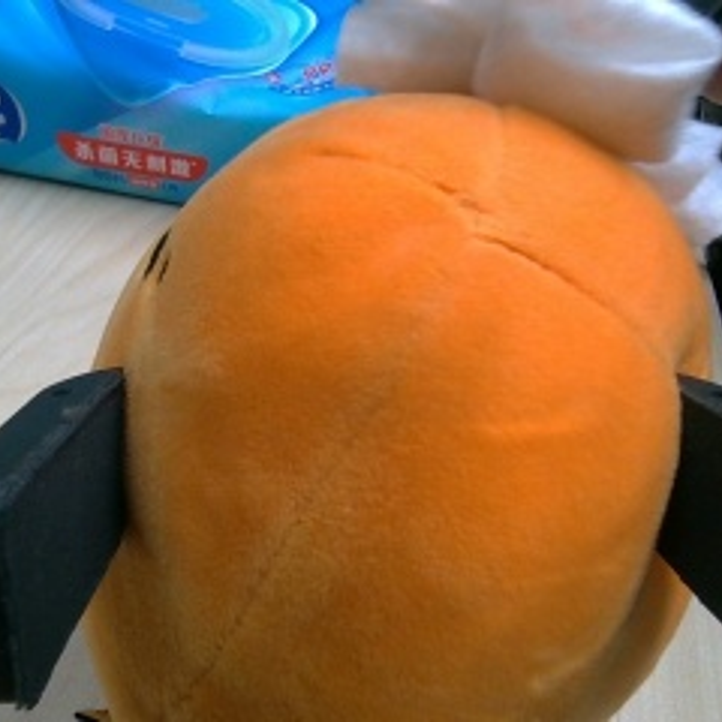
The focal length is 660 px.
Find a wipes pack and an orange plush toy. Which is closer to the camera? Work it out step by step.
Wipes pack: at (118, 91), depth: about 24.5 cm
Orange plush toy: at (392, 419), depth: about 6.6 cm
Depths: 6.6 < 24.5
Closer to the camera: orange plush toy
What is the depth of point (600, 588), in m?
0.07
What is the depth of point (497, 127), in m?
0.08
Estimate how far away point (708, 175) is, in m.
0.10
